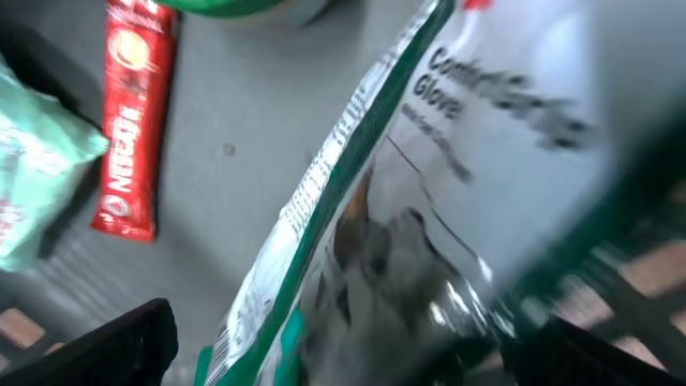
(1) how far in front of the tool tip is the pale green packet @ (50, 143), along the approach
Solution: 0.086 metres
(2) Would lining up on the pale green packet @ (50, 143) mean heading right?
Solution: no
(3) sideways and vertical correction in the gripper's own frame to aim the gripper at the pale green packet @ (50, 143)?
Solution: left: 0.139 metres and up: 0.022 metres
